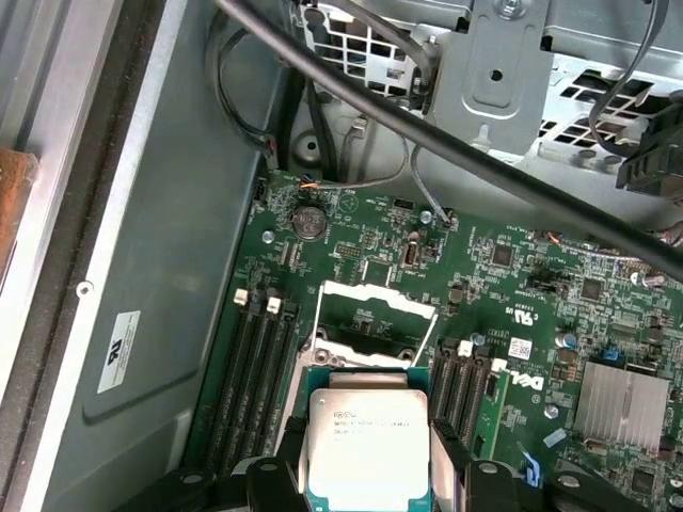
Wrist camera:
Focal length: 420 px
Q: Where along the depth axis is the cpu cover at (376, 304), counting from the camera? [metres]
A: From where the picture was taken, the cpu cover at (376, 304) is about 0.263 metres away.
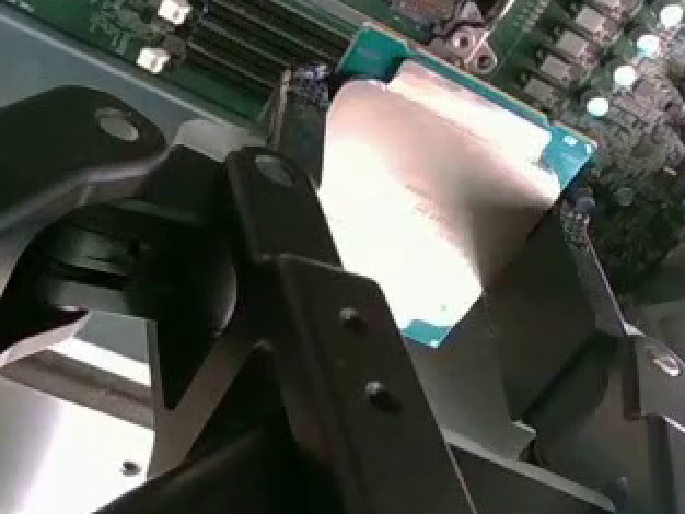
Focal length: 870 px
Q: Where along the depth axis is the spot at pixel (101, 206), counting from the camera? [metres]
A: From where the picture was taken, the spot at pixel (101, 206) is about 0.100 metres away.
